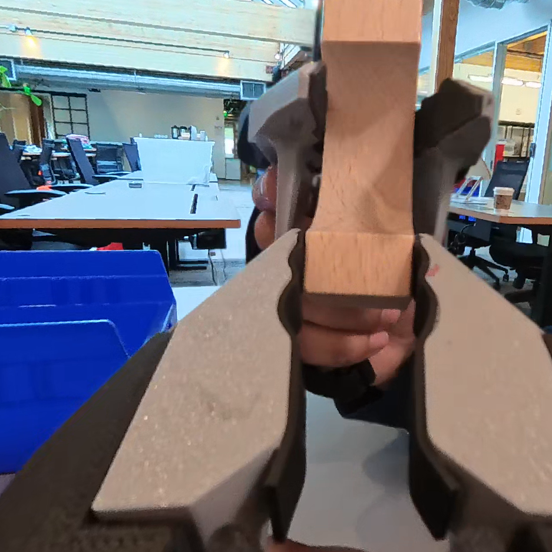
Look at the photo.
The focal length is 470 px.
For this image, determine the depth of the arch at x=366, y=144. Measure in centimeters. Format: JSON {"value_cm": 14.4}
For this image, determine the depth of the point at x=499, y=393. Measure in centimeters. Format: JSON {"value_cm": 7.5}
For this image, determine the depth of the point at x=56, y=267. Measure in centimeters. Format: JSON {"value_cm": 49.3}
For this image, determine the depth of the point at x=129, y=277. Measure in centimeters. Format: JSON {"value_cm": 49.9}
